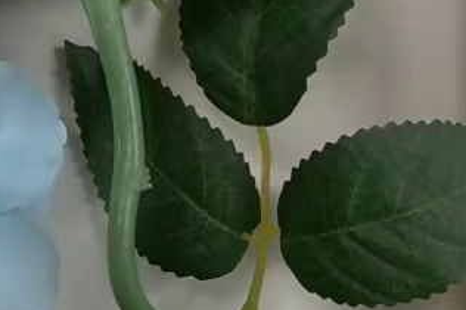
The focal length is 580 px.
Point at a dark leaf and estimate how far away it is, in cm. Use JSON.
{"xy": [390, 214], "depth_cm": 10.4}
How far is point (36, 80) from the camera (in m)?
0.118
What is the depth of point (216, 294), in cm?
12.7
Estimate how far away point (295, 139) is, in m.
0.136
